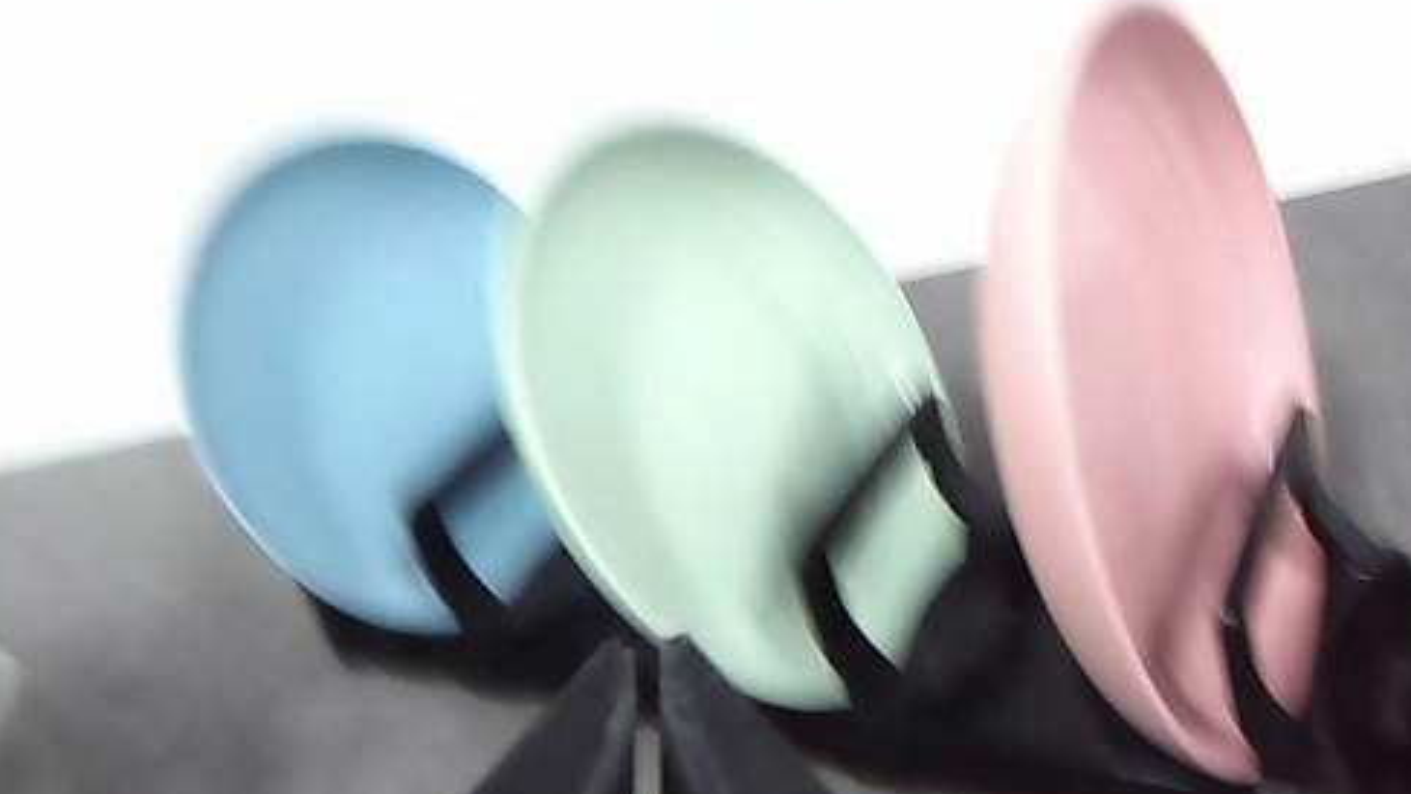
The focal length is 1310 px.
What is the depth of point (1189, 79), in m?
0.383
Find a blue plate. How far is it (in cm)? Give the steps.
Location: (337, 328)
Edge pixels: (321, 596), (362, 137)
Apparent size = √((362 − 321)² + (596 − 137)²) = 461 px
Real size ≈ 18.7 cm
Depth = focal length × real size / apparent size = 1310 × 18.7 / 461 = 53.1 cm
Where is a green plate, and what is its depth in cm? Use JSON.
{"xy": [711, 352], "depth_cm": 45.6}
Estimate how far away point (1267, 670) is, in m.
0.345
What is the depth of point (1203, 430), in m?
0.405
